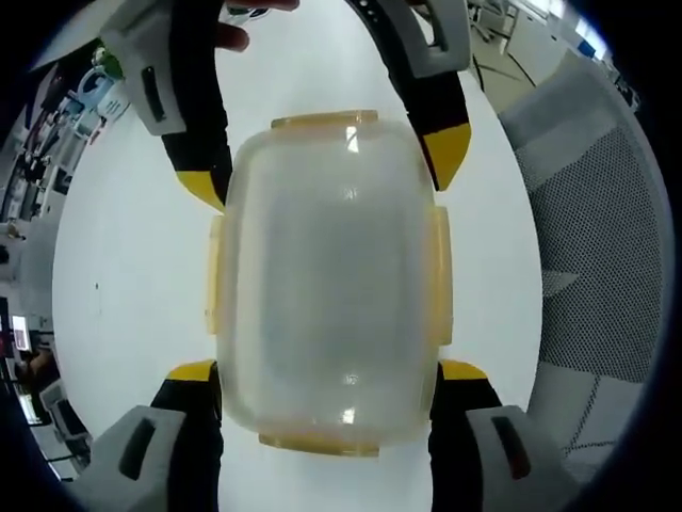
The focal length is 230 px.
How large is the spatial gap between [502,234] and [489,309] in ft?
0.215

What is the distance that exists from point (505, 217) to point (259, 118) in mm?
267

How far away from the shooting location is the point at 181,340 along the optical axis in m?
0.175

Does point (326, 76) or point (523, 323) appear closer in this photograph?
point (523, 323)

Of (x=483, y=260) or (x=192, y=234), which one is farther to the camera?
(x=192, y=234)

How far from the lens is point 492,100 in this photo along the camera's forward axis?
6.86 inches

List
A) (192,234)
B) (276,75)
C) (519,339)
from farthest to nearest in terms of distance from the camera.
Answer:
(276,75) > (192,234) > (519,339)

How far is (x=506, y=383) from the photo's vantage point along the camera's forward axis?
13.1cm

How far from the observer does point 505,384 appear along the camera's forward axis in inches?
5.14

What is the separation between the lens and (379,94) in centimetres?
19.2

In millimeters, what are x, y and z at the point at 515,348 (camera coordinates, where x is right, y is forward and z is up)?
(155, 135, -78)

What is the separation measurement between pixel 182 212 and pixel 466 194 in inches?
10.89

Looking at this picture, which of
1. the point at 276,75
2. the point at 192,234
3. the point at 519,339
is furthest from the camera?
the point at 276,75

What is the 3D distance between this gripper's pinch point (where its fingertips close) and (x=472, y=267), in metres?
0.122

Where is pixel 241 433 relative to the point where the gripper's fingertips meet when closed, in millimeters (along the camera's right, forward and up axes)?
(-87, 28, -117)

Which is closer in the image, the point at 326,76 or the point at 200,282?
the point at 200,282

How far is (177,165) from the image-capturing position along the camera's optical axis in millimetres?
82

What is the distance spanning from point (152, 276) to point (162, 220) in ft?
0.215

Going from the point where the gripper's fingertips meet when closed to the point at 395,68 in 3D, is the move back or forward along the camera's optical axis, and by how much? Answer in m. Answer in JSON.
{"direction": "back", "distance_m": 0.073}

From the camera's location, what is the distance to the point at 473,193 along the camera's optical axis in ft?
0.536

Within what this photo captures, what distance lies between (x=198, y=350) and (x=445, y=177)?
0.233m

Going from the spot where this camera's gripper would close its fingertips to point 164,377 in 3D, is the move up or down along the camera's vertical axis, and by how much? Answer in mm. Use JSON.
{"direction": "down", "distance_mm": 83}

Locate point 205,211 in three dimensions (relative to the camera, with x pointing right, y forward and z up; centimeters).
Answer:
(-12.8, 19.3, 4.5)

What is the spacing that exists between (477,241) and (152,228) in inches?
13.27

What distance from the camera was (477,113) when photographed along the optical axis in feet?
0.578

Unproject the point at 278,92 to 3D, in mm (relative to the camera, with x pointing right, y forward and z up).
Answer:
(-67, 211, 198)

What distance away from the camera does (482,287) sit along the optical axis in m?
0.150
